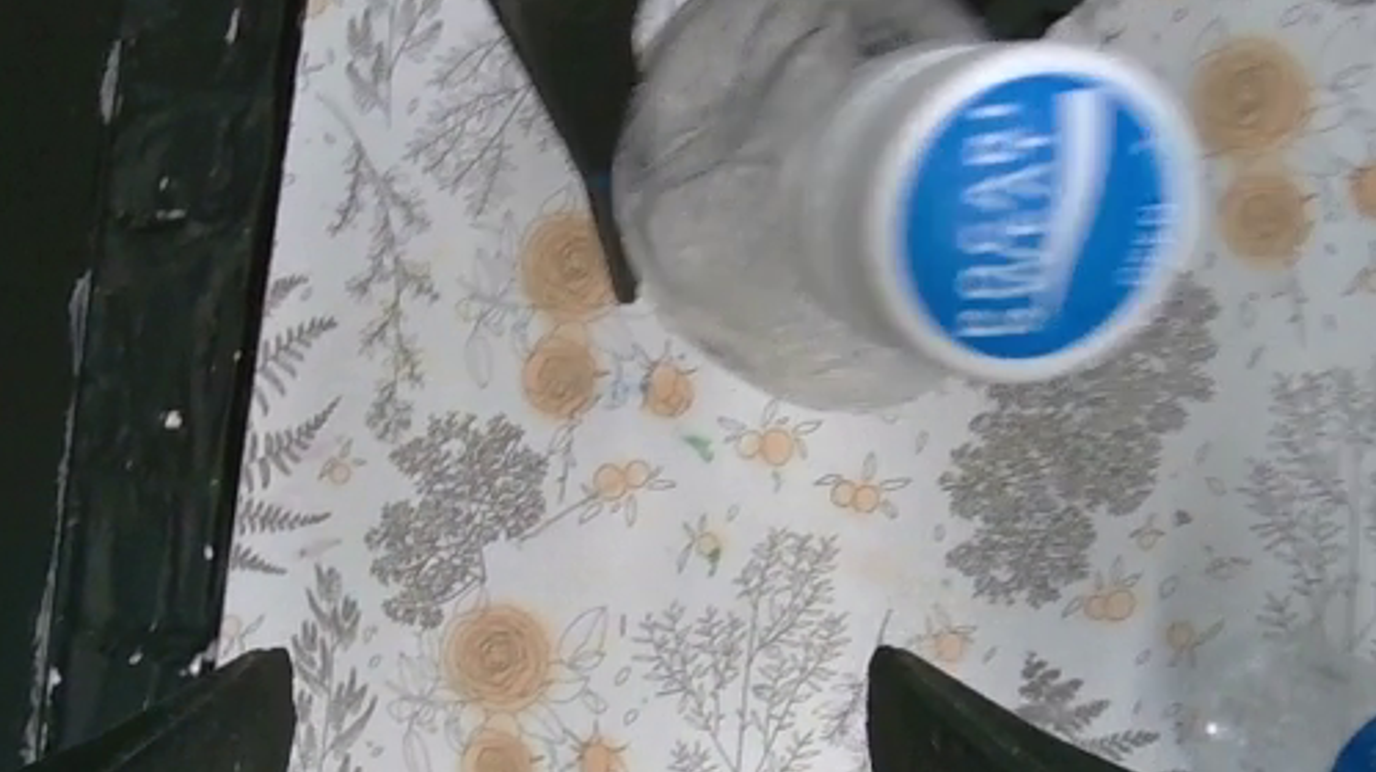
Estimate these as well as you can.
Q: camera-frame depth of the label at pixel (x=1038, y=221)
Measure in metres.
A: 0.093 m, roughly.
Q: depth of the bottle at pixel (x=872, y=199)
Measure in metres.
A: 0.094 m, roughly.
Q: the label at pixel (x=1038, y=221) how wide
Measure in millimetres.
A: I'd estimate 23 mm.
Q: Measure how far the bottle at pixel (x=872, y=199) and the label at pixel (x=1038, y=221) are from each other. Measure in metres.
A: Estimated: 0.014 m.
